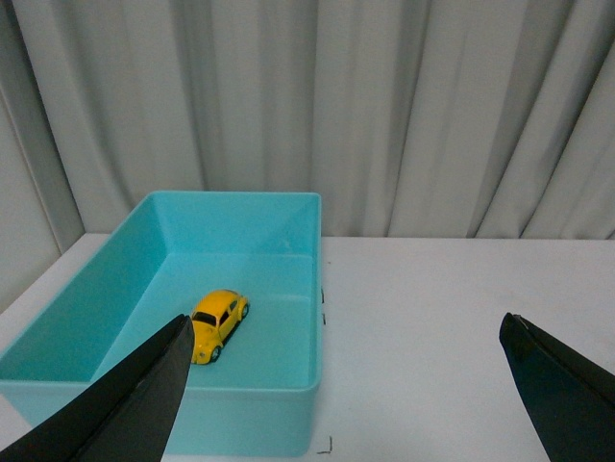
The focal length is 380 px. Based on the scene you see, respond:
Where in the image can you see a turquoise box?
(248, 405)

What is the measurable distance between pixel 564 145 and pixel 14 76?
0.754 meters

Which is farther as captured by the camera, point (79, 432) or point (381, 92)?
point (381, 92)

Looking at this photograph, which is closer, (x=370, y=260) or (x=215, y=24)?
(x=215, y=24)

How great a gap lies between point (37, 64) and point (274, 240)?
381mm

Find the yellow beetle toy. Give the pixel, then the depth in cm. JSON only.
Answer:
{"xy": [218, 321], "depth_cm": 40.8}

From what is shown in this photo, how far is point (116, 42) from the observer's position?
1.578 feet

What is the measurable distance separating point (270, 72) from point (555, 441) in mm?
495

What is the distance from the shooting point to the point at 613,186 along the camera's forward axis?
0.573 meters

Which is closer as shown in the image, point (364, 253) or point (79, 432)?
point (79, 432)

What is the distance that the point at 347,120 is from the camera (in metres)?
0.524

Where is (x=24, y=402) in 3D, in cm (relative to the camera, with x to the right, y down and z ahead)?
(-19.9, 11.7, 26.7)

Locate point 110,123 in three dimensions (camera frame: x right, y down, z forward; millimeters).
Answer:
(-280, -160, 540)

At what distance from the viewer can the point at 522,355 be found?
0.303 feet

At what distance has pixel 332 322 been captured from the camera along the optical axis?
46.3 centimetres

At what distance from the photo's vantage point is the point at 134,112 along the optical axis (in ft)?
1.737

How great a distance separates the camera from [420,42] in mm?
479

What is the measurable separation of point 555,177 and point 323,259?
0.369 metres

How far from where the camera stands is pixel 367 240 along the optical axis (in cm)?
63.2
